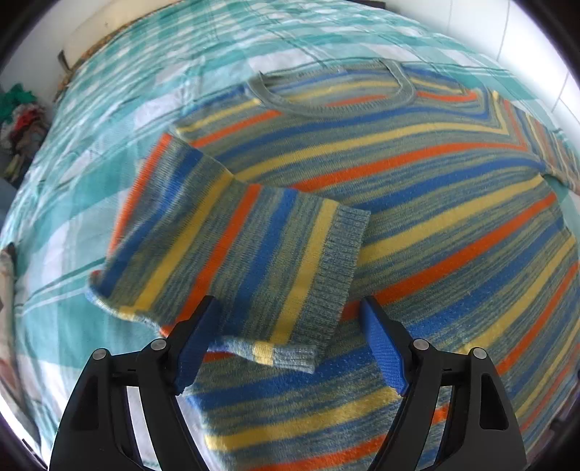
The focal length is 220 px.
- the knit sweater at (416,180)/point (261,55) closer to camera: The knit sweater at (416,180)
- point (215,163)/point (245,94) closer to camera: Point (215,163)
- point (463,241)/point (174,133) closer to camera: Point (463,241)
- point (426,215)/point (265,140) closer to camera: Point (426,215)
- 3D dist point (215,163) to the knit sweater at (416,180): 13.1 centimetres
- spatial distance point (261,55) to point (463,241): 32.3 centimetres
- point (245,94) → point (174,133) length: 8.1 centimetres
- Euclidean point (265,140)–point (426,215): 12.5 centimetres
